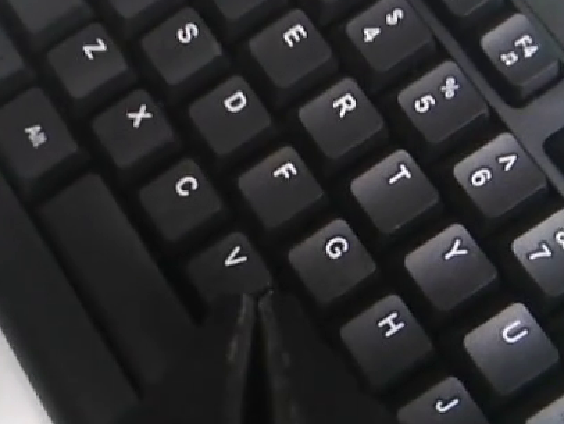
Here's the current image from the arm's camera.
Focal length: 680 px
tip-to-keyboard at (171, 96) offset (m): left: 0.02 / up: 0.04 / forward: 0.05
